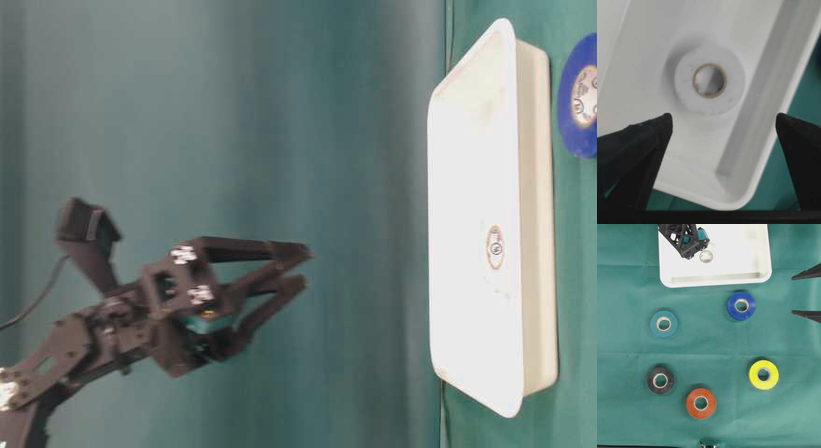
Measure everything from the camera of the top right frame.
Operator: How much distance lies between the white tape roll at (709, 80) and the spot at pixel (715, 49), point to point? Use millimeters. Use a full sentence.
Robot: The white tape roll at (709, 80) and the spot at pixel (715, 49) are 37 millimeters apart.
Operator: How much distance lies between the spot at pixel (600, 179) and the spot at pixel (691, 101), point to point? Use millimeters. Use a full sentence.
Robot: The spot at pixel (600, 179) and the spot at pixel (691, 101) are 228 millimeters apart.
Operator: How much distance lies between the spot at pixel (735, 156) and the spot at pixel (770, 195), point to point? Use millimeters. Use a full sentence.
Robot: The spot at pixel (735, 156) and the spot at pixel (770, 195) are 65 millimeters apart.
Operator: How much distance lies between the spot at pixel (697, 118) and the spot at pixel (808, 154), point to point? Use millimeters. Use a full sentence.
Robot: The spot at pixel (697, 118) and the spot at pixel (808, 154) are 234 millimeters apart.
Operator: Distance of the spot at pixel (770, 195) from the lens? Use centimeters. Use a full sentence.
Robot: The z-distance from the camera to the spot at pixel (770, 195) is 35.6 centimeters.
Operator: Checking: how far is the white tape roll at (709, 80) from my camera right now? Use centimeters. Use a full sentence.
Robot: The camera is separated from the white tape roll at (709, 80) by 33.0 centimeters.
